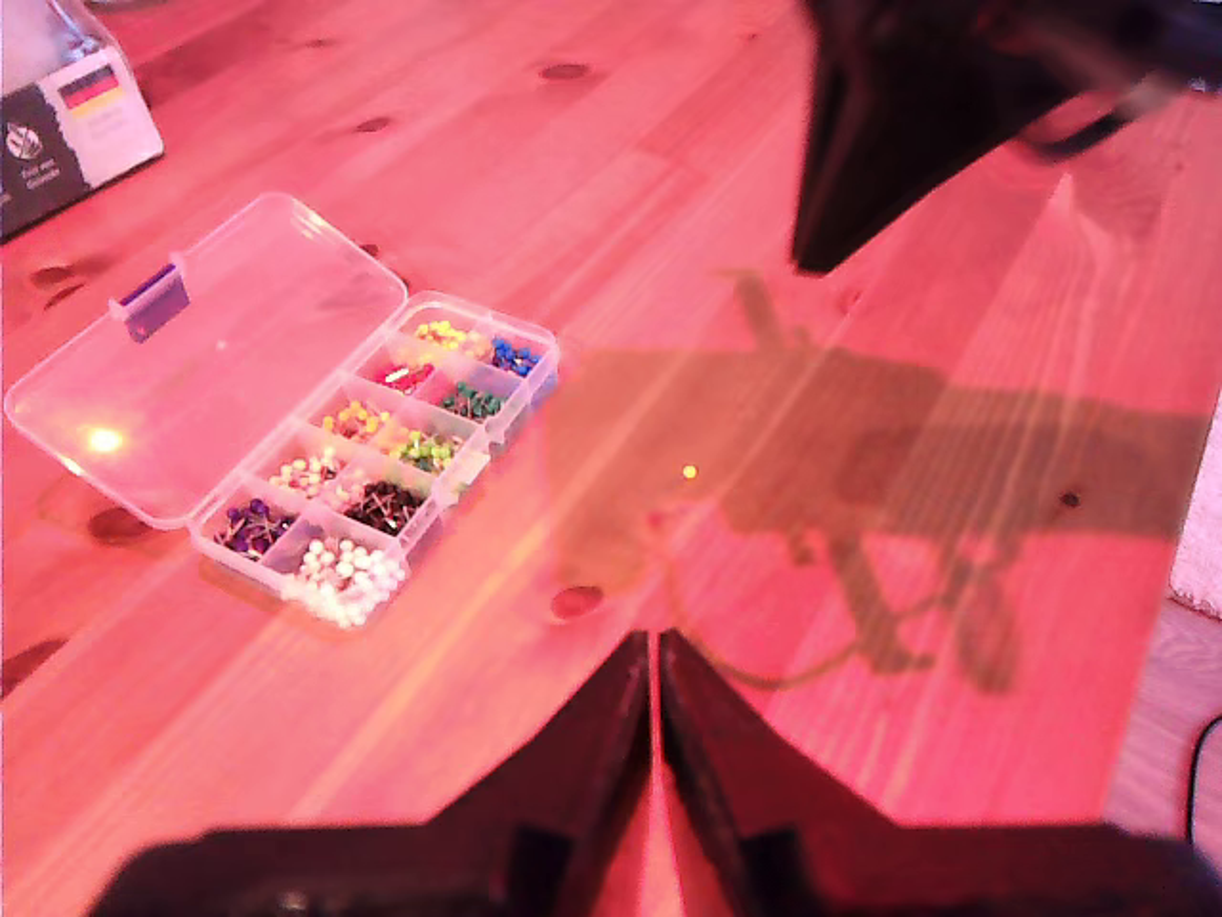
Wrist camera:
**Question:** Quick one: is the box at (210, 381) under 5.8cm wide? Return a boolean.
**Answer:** False

